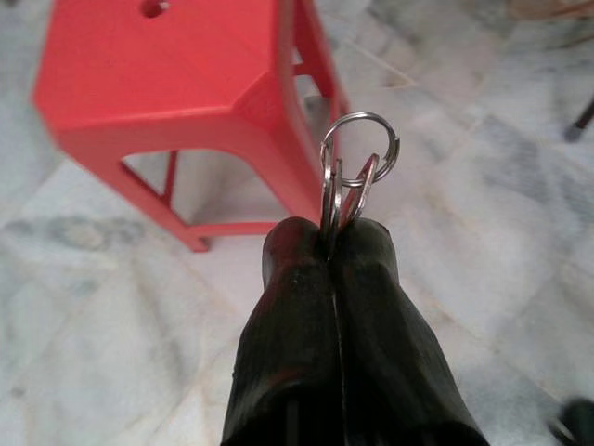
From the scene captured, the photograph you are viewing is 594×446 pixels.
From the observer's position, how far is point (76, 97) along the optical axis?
1.234 feet

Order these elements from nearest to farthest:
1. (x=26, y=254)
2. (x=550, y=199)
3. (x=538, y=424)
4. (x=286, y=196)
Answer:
(x=286, y=196), (x=538, y=424), (x=550, y=199), (x=26, y=254)

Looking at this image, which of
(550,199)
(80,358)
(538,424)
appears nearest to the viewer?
(538,424)

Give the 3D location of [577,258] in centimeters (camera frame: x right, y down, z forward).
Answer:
(47.5, 6.2, 64.2)

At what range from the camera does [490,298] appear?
65.0cm

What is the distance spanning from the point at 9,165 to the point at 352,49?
2.893 feet

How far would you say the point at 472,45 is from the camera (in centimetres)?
81.4

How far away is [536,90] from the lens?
2.565 feet

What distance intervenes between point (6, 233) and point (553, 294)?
1154 mm

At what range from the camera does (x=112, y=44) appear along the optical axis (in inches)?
15.27

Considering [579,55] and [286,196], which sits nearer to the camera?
[286,196]

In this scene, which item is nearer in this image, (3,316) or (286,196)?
(286,196)

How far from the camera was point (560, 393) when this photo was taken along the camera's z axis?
0.596m

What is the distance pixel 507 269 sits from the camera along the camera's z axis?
0.657m

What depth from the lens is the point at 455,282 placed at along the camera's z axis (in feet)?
2.185

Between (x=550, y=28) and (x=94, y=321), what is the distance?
1.161m

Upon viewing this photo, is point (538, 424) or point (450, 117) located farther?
point (450, 117)

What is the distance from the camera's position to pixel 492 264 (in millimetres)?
663

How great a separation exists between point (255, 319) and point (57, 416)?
917mm

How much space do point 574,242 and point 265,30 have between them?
24.68 inches

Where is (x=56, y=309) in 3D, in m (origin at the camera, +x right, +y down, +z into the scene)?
(-0.531, 0.189, 0.815)

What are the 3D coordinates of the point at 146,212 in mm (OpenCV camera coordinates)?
(-242, -16, 590)

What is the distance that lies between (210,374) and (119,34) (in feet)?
1.883
